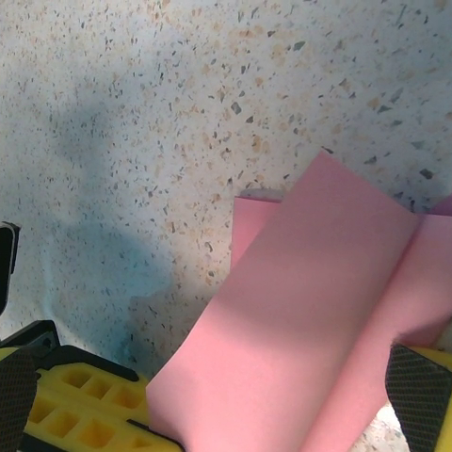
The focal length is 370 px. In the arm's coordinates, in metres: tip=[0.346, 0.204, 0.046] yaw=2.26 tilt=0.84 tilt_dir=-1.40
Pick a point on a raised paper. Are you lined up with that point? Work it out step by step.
Raised paper: pixel (327, 311)
Going straight down, the gripper lands at: (249, 348)
Error right in the picture ≈ 0.019 m
Error up in the picture ≈ 0.013 m
Picture right, in the arm's axes = (cos(yaw), sin(yaw)) = (cos(2.26), sin(2.26)) = (-0.636, 0.772)
Picture up, in the arm's axes = (-sin(yaw), cos(yaw)) = (-0.772, -0.636)
Move = error right × picture right + error up × picture up = 0.019 × (-0.636, 0.772) + 0.013 × (-0.772, -0.636) = (-0.022, 0.006) m
Goal = tip + move = (0.346, 0.204) + (-0.022, 0.006) = (0.324, 0.210) m
Distance to move = √((-0.022)² + 0.006²) = 0.023 m
Lined up (within 0.02 m)? 0.023 ≥ 0.02, so no
